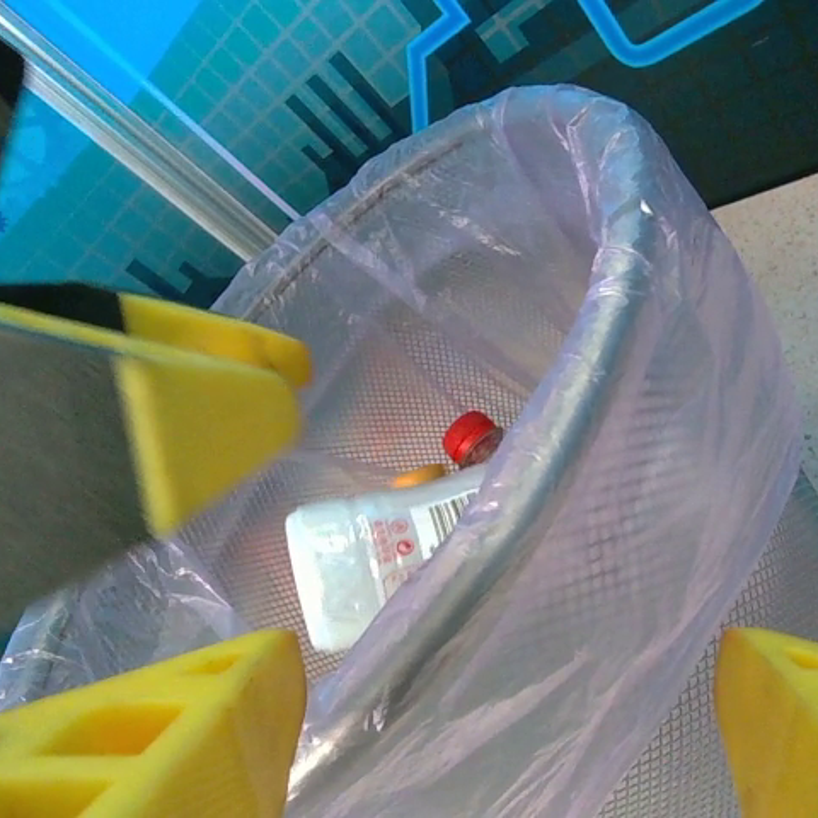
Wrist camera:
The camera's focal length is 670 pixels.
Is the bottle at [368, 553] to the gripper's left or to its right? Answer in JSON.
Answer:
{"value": "left"}
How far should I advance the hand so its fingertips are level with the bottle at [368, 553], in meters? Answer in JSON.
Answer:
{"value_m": 0.123}
